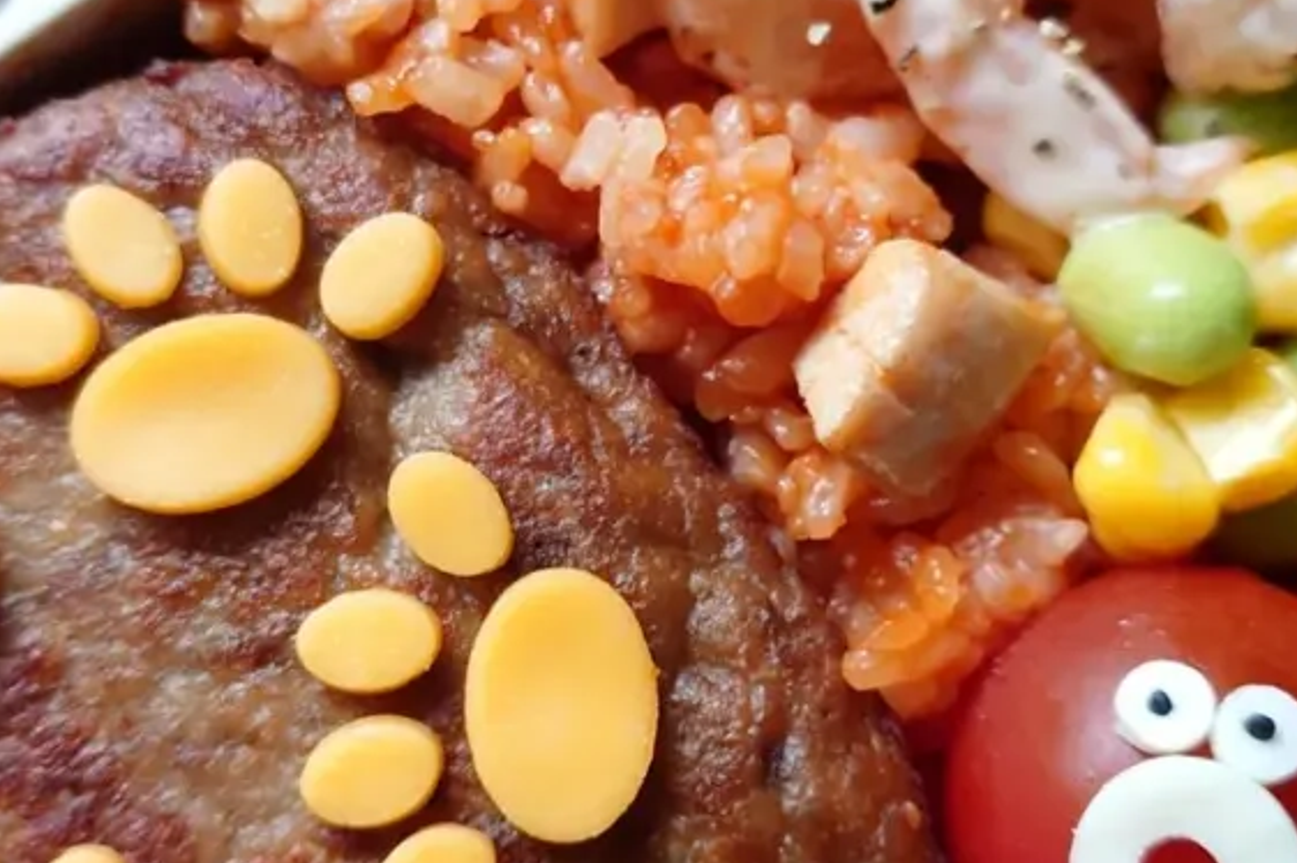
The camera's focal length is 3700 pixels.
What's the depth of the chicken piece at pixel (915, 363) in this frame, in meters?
It's about 0.220 meters away.
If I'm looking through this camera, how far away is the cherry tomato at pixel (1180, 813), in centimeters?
21.8 centimeters.
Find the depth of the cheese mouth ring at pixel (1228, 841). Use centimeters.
About 21.7 centimeters.
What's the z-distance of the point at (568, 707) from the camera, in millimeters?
About 222 millimeters from the camera.
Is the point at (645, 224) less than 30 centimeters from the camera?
yes
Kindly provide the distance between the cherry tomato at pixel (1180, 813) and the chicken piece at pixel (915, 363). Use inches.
Around 1.2 inches, point to point.
